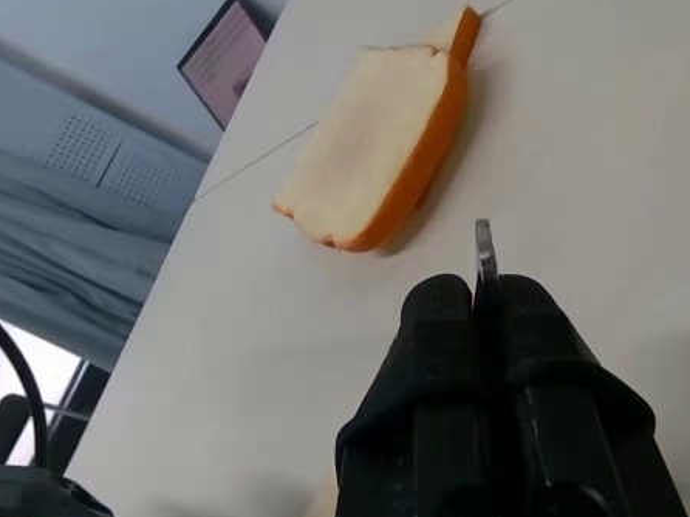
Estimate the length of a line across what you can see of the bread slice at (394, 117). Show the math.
Actual span ≈ 10.4 cm
Edges: (322, 242), (434, 49)
Span in the image = √((434 − 322)² + (242 − 49)²) = 223 px
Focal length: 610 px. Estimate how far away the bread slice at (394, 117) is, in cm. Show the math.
Depth = focal length × actual span ÷ span in the image = 610 × 10.4 ÷ 223 = 28.4 cm
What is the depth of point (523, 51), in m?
0.262
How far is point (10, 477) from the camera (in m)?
0.200
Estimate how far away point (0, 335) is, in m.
0.268
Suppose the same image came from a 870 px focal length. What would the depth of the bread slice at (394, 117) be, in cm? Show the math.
Depth = focal length × actual span ÷ span in the image = 870 × 10.4 ÷ 223 = 40.6 cm
